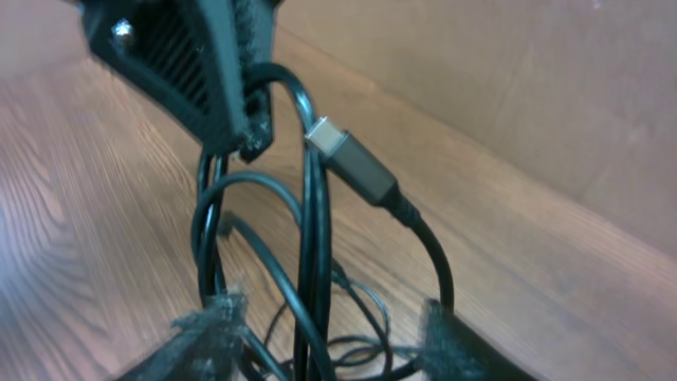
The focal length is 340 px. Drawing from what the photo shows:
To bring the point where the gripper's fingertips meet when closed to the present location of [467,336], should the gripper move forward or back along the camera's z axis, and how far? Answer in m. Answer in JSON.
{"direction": "back", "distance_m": 0.025}

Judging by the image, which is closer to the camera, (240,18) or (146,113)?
(240,18)

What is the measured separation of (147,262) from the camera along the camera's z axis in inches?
15.86

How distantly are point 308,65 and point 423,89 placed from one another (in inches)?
10.18

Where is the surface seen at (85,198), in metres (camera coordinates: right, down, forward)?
(-0.348, 0.013, 0.472)

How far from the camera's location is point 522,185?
47.8cm

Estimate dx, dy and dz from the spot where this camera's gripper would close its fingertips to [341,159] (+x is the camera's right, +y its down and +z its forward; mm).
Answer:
(2, -43, 4)

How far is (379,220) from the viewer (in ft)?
1.45

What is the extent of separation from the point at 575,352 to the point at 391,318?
0.18 m

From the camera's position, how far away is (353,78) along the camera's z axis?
2.200 ft

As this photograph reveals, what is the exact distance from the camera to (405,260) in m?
0.40

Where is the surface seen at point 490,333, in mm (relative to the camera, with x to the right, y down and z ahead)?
(156, 147, 345)

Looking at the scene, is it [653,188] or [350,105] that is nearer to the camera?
[653,188]

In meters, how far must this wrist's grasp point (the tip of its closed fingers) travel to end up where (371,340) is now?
0.28

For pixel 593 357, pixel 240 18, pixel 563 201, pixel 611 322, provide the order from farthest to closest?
pixel 563 201
pixel 611 322
pixel 593 357
pixel 240 18

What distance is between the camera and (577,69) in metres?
0.39

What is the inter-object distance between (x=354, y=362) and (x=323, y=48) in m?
0.62

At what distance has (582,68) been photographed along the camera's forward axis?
15.18 inches

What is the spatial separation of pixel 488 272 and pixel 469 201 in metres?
0.10

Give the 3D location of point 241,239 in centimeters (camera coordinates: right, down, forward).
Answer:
(-11.6, 6.3, 42.3)

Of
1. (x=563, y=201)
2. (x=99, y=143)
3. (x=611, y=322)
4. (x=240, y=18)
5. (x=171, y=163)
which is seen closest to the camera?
(x=240, y=18)

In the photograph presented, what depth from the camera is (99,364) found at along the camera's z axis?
1.079ft

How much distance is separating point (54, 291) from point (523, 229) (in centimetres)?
55.6

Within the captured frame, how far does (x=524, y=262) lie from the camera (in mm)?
398

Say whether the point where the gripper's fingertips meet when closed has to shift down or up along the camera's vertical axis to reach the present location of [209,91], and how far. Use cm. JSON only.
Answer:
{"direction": "up", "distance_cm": 6.7}

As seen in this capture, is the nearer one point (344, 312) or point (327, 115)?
point (344, 312)

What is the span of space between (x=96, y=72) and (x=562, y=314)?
887mm
